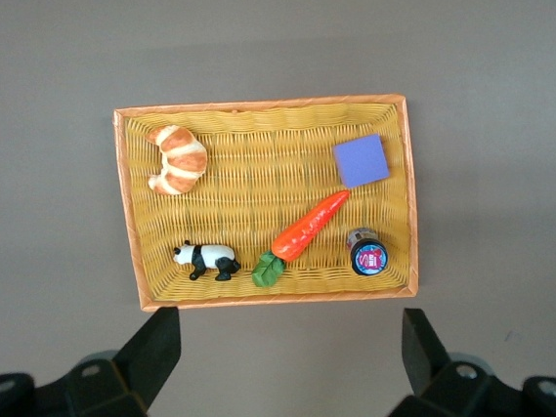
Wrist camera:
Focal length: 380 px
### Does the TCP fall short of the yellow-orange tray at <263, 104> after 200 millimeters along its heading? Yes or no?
yes

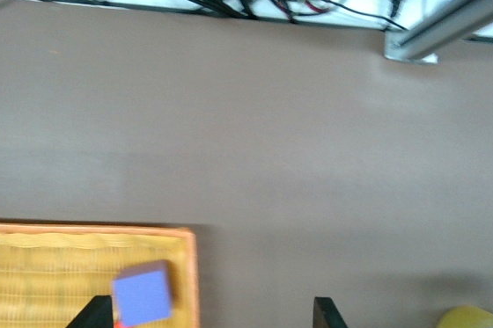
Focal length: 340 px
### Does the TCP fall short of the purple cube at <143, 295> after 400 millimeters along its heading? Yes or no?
no

